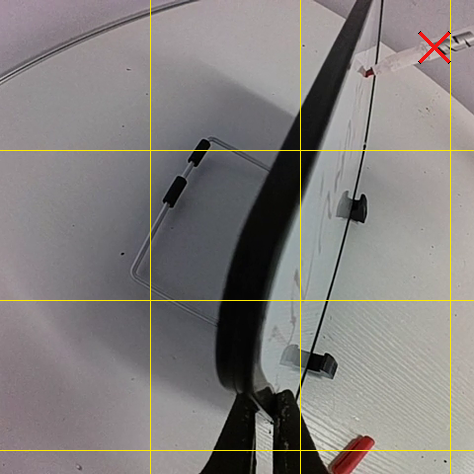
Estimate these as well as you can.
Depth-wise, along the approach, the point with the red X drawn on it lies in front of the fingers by 4 inches.
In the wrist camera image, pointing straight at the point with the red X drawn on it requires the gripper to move up.
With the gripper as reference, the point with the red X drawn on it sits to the right.
